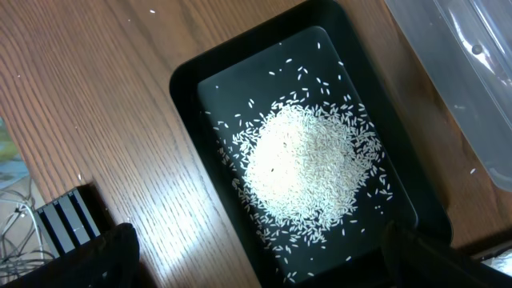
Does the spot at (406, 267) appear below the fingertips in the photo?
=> Yes.
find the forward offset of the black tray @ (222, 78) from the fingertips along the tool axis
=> I'd say 219 mm.
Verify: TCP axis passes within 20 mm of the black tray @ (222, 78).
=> No
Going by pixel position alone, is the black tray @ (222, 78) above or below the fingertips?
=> The black tray @ (222, 78) appears above the fingertips in the camera image.
